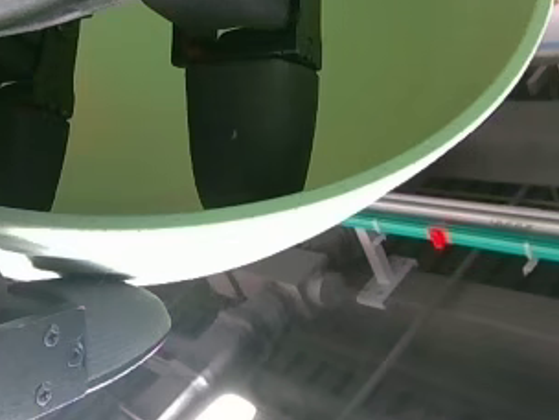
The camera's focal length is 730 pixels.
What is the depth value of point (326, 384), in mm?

4130 mm

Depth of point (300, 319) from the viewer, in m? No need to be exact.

4.51 m

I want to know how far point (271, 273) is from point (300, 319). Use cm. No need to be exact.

35 cm

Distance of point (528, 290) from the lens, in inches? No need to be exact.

162 in

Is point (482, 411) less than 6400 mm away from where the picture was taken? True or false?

true

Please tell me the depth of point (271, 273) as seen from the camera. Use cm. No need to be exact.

441 cm

